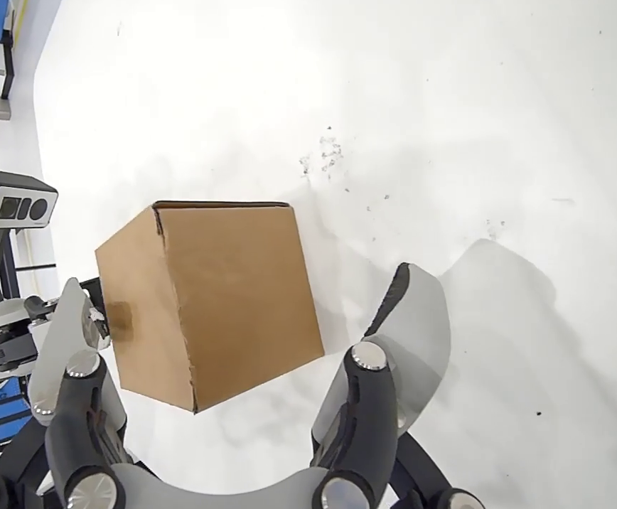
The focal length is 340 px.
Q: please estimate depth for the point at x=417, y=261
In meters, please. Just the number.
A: 0.148
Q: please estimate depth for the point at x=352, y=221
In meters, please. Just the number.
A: 0.166
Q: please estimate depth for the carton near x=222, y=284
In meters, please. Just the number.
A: 0.144
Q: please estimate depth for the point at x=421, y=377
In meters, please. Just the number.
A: 0.091
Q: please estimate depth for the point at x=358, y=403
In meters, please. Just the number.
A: 0.076
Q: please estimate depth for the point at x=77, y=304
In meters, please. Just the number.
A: 0.101
